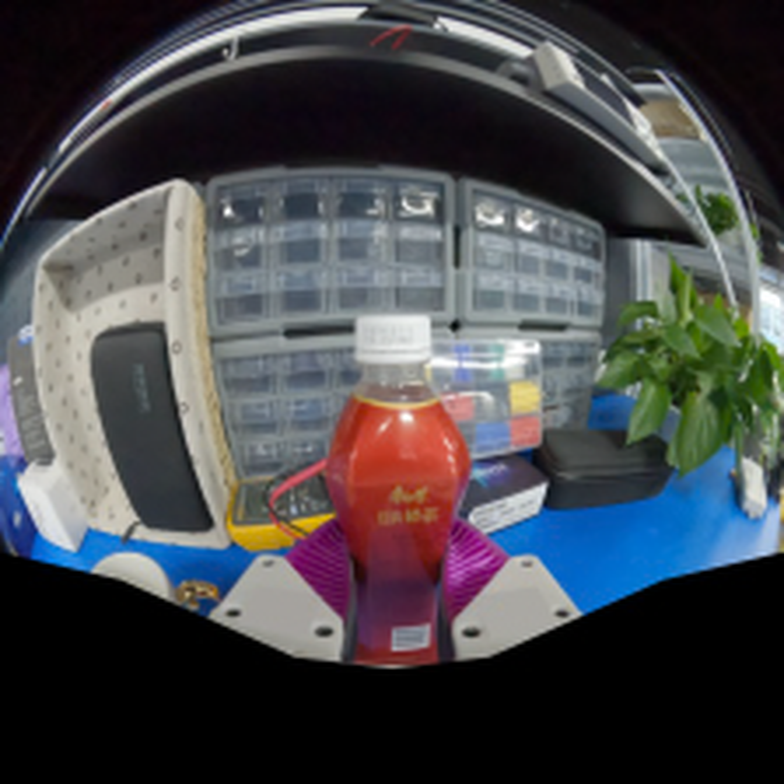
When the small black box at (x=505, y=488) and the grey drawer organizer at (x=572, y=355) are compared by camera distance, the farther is the grey drawer organizer.
